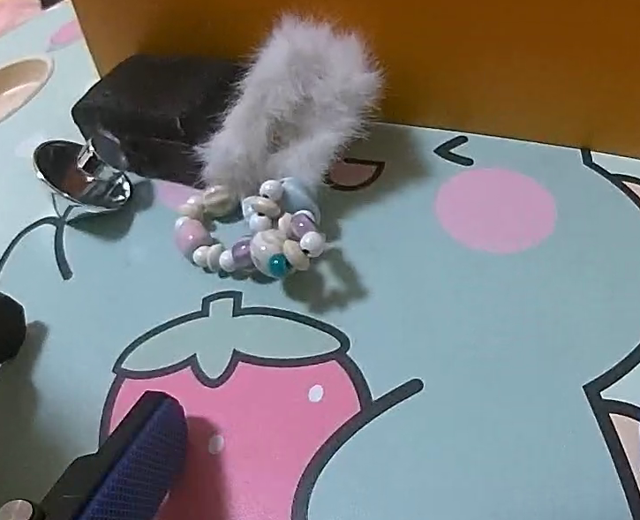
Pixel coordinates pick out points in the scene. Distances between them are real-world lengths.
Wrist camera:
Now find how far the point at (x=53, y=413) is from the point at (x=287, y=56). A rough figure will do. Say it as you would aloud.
Twelve centimetres.
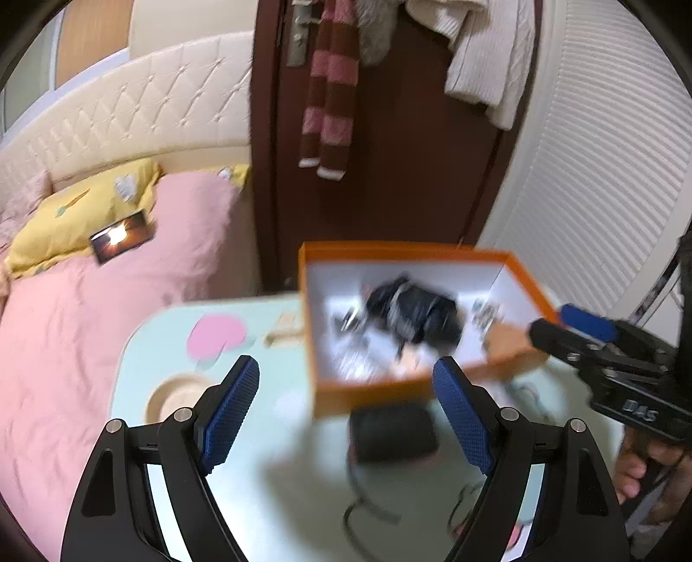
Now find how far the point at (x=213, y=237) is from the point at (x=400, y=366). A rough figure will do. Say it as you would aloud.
Forty-six centimetres.
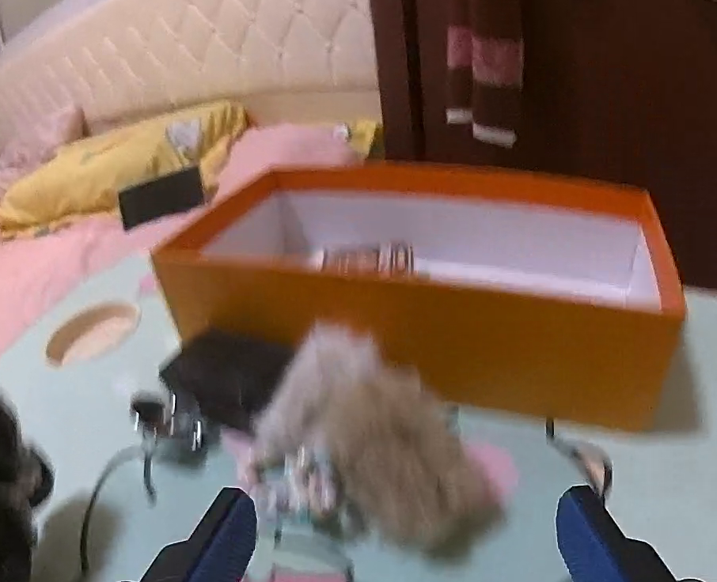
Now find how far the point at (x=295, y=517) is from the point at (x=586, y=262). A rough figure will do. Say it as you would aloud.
Twenty-two centimetres.
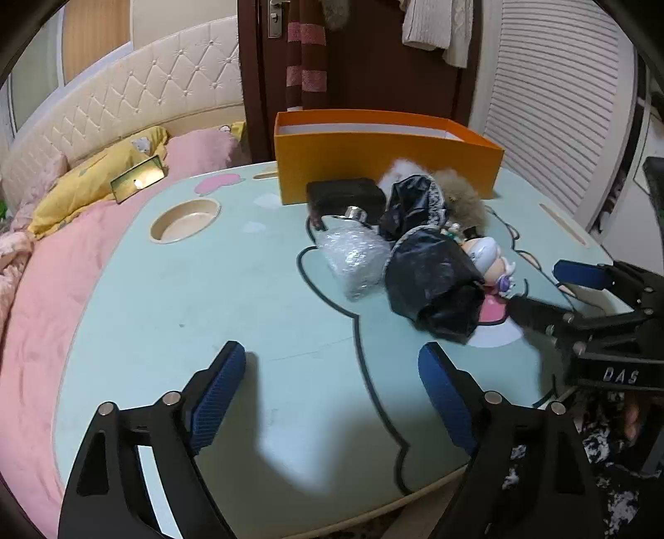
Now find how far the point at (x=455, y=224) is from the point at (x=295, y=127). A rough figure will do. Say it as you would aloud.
Twenty-three centimetres.
